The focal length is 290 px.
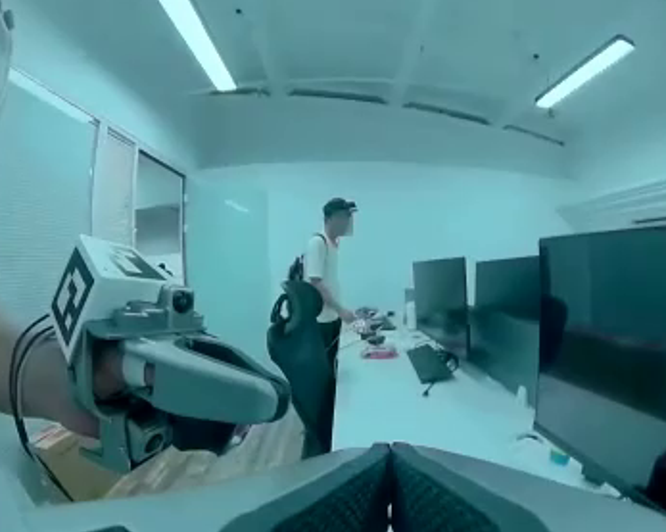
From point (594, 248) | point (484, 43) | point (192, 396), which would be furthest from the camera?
point (484, 43)

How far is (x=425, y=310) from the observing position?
1.35 meters

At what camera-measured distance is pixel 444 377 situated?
39.54 inches

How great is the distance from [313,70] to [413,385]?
3.65m

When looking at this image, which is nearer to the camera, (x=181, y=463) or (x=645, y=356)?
(x=645, y=356)

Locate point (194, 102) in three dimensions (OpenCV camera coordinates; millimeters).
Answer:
(-1729, -1997, 3326)

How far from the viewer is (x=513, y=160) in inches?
136.63

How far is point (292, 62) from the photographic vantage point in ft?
10.31

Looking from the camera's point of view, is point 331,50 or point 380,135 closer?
point 331,50

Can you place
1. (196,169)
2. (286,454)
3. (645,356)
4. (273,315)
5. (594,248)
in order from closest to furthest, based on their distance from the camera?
(645,356)
(594,248)
(273,315)
(286,454)
(196,169)

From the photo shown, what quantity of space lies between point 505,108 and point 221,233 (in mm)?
3898

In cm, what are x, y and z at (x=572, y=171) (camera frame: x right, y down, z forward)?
(346.4, -152.9, 336.5)

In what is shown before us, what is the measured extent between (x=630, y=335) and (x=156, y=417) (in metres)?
0.51

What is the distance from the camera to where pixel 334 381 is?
121.8 cm

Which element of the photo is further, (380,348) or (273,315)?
(380,348)

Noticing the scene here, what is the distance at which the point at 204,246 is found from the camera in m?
3.44

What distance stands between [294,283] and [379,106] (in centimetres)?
338.6

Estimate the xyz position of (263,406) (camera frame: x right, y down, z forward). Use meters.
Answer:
(-0.042, 0.079, 0.156)

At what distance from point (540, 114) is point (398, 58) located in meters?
2.26

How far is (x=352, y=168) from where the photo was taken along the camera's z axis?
138.15 inches

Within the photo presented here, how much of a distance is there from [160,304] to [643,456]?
561mm

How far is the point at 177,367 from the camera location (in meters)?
0.16

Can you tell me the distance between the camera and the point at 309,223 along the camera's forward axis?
11.407 feet
